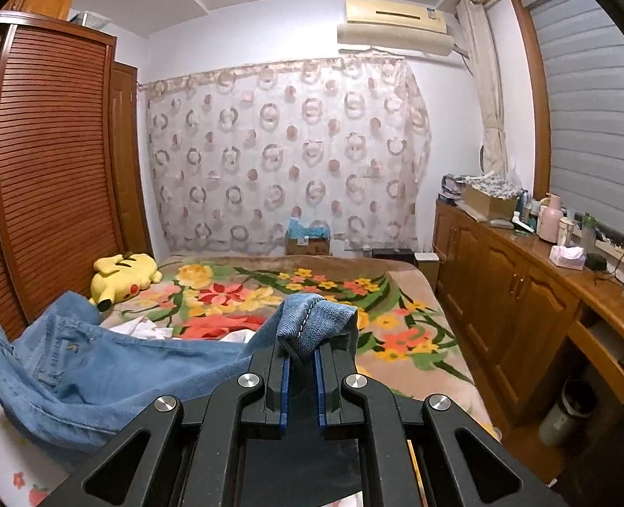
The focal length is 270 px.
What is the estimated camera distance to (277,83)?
1699 mm

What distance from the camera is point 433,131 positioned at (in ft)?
5.831

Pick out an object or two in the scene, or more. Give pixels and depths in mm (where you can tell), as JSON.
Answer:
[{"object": "pants", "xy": [105, 368]}, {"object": "bin", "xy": [567, 408]}, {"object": "cluttered wooden cabinet", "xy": [523, 293], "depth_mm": 952}]

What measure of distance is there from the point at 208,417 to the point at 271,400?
2.0 centimetres

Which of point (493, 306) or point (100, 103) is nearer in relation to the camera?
point (100, 103)

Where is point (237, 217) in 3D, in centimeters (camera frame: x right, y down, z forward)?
(-56.9, -27.6, 204.1)

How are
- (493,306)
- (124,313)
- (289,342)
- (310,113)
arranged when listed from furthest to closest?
(310,113)
(493,306)
(124,313)
(289,342)

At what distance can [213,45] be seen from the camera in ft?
5.170

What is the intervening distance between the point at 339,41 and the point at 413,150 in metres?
0.971

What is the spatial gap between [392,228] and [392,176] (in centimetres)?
39.0

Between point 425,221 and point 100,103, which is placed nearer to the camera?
point 100,103

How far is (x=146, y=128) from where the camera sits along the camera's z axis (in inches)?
70.38

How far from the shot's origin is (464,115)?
170.3 centimetres

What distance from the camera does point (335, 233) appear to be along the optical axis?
2057 mm

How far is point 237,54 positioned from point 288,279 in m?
1.726

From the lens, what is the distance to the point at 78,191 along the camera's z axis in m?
0.831

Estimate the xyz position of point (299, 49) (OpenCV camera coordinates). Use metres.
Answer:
(-0.078, -1.495, 1.604)

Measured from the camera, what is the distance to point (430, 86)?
1.655 metres
